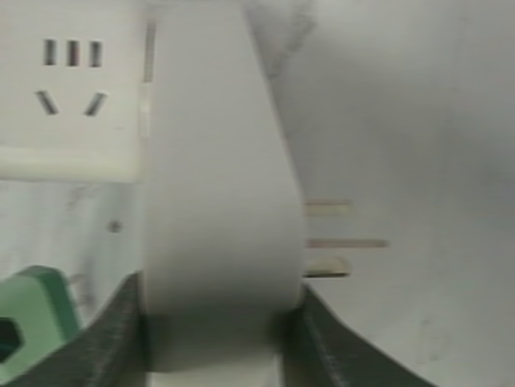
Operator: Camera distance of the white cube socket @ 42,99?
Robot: 0.164 m
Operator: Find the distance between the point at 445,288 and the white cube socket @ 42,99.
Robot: 0.123 m
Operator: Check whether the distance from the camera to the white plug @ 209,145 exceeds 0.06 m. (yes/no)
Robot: Yes
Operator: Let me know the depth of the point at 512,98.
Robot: 0.149 m
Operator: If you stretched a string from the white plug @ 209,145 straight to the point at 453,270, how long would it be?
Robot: 0.078 m
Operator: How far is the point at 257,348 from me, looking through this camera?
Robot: 0.129 m
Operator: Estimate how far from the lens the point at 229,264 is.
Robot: 0.110 m
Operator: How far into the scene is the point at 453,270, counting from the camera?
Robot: 0.159 m
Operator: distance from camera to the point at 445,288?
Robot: 0.161 m
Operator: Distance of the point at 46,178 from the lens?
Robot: 0.171 m
